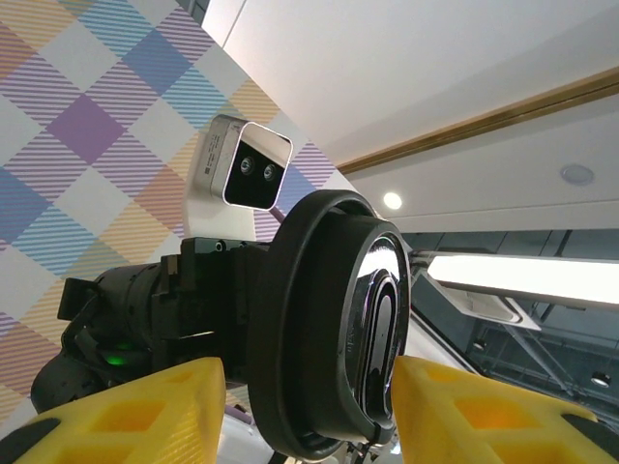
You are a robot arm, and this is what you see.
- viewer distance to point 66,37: 0.627 m.
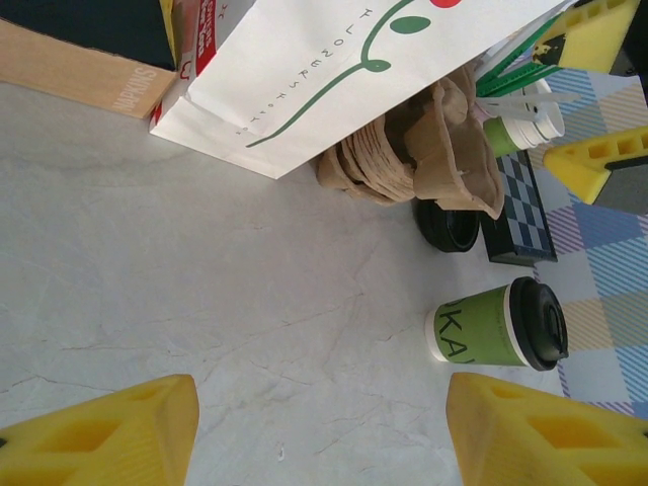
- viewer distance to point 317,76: 0.226 m.
